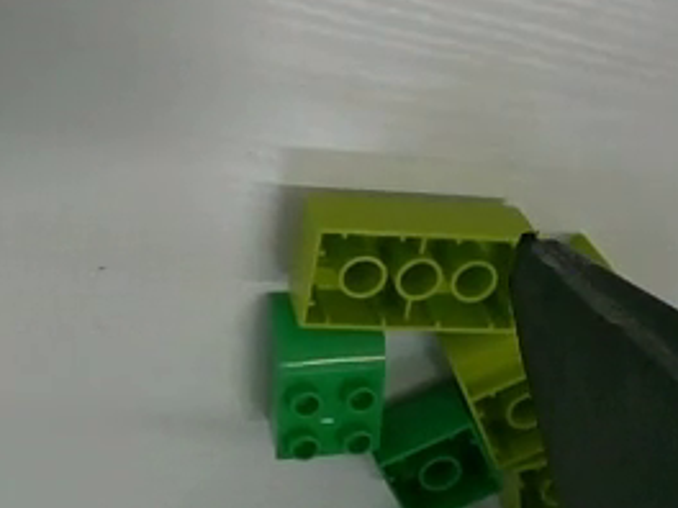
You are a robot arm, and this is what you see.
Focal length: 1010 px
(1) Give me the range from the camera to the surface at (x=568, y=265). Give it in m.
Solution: 0.132 meters
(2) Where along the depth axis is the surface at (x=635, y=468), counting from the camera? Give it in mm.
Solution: 106 millimeters
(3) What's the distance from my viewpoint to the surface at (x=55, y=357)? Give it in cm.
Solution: 29.1 centimeters
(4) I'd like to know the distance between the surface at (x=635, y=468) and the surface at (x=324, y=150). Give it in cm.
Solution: 17.9 centimeters
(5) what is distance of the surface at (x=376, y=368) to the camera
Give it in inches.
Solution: 11.7 inches
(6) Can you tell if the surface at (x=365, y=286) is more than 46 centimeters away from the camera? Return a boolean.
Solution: False
